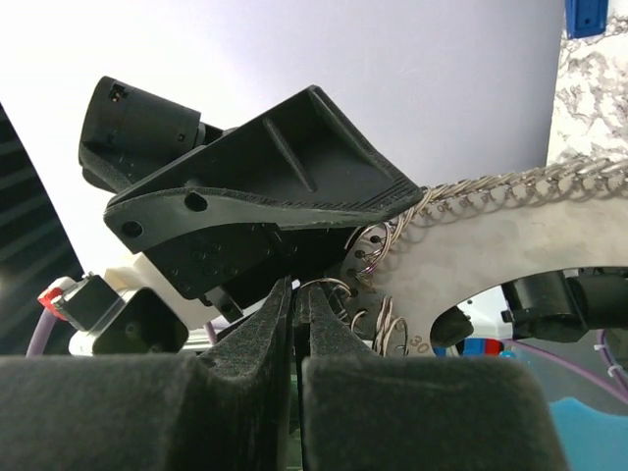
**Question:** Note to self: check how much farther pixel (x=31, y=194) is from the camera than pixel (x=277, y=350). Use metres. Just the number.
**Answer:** 2.257

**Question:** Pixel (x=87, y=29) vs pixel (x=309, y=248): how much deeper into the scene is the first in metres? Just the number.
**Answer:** 0.402

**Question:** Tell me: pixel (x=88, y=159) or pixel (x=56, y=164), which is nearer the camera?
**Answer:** pixel (x=88, y=159)

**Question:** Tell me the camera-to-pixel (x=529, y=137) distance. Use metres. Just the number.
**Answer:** 0.636

